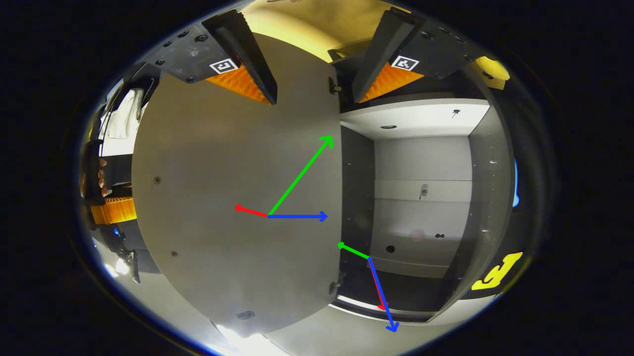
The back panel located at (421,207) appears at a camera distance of 18.4 inches.
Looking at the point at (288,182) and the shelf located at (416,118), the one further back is the shelf located at (416,118).
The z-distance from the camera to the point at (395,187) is 20.9 inches.
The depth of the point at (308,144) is 11.1 inches.
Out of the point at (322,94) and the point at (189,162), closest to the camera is the point at (189,162).
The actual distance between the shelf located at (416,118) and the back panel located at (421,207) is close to 14.0 inches.
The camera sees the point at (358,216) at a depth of 18.0 inches.
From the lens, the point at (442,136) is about 16.0 inches away.
